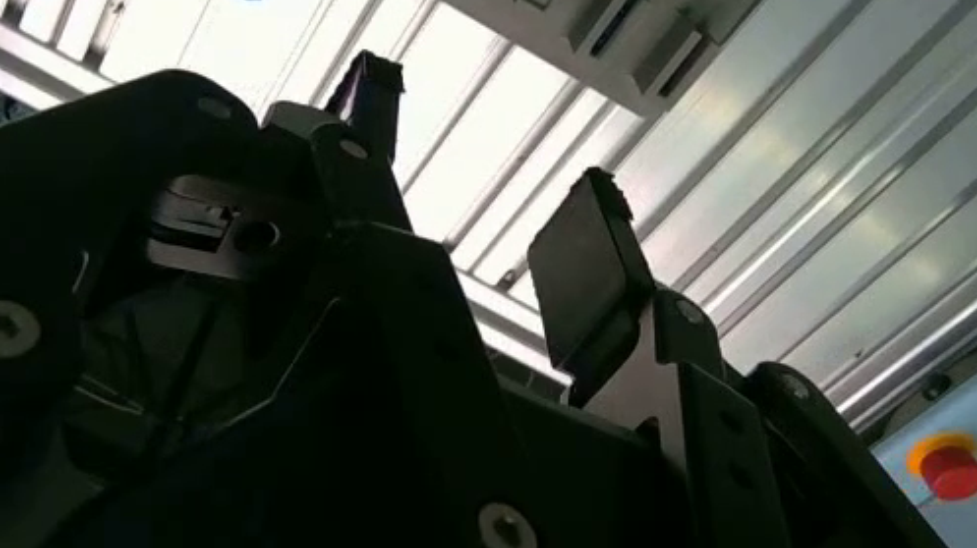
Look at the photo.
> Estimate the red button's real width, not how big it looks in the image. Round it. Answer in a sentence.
The real width of the red button is roughly 3 cm.
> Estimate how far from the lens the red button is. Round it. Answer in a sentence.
The red button is at a depth of 41 cm.
